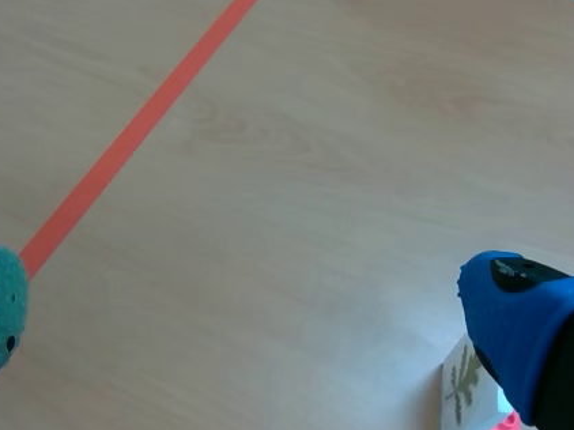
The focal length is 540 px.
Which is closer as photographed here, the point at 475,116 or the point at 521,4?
the point at 475,116

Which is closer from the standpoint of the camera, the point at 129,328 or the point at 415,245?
the point at 129,328

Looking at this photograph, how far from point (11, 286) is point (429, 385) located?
26.3 cm

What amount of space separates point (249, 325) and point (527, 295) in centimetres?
25.2

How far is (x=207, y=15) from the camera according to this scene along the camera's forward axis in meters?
0.509

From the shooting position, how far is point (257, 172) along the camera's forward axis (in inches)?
15.82

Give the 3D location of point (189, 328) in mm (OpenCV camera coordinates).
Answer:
(-61, 71, 329)

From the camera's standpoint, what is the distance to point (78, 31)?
1.617ft

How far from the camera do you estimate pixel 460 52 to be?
0.484 m

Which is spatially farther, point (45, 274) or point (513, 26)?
point (513, 26)

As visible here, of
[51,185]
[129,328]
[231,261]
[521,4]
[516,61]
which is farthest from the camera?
[521,4]

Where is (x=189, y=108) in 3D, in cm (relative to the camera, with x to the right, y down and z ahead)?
(-7.8, -8.6, 43.9)

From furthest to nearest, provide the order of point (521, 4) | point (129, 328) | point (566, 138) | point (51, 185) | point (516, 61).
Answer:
point (521, 4) → point (516, 61) → point (566, 138) → point (51, 185) → point (129, 328)

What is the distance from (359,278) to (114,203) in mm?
181

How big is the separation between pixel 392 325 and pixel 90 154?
257 millimetres

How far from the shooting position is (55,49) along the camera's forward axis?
479 millimetres

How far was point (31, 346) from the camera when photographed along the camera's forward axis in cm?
32.1

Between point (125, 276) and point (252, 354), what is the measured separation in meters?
0.100

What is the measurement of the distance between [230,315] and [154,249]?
7.2 centimetres

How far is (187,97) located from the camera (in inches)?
17.57

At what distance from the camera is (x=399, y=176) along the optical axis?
1.319 ft

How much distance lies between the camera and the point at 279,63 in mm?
471

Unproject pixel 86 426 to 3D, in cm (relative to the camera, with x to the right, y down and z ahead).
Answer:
(-11.4, 12.0, 29.4)
